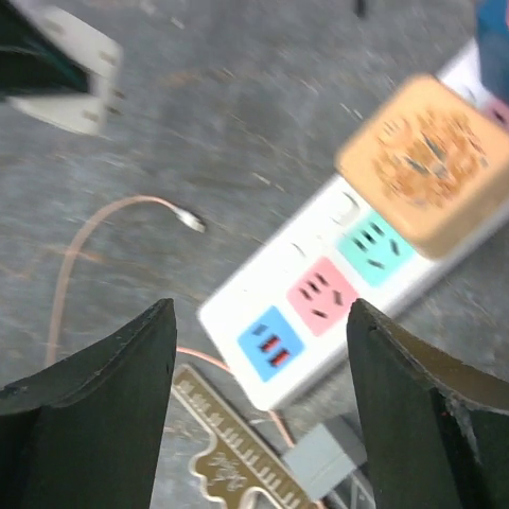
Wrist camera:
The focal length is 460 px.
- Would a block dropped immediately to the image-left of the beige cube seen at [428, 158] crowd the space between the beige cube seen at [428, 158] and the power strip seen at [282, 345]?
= yes
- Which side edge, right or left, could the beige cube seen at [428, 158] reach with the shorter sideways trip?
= right
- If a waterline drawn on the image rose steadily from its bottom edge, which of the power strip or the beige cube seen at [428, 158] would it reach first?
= the power strip
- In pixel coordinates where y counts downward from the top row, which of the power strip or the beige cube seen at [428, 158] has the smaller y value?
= the beige cube
